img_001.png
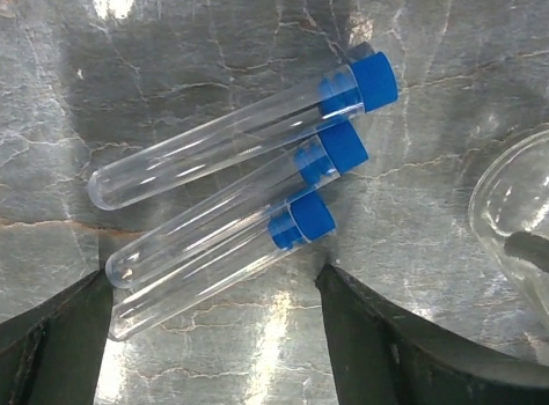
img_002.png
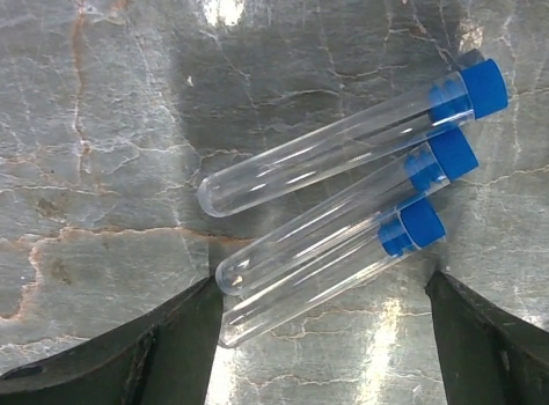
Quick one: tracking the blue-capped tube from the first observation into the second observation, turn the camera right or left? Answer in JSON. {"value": "right"}
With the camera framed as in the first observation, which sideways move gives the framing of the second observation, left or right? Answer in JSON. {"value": "left"}
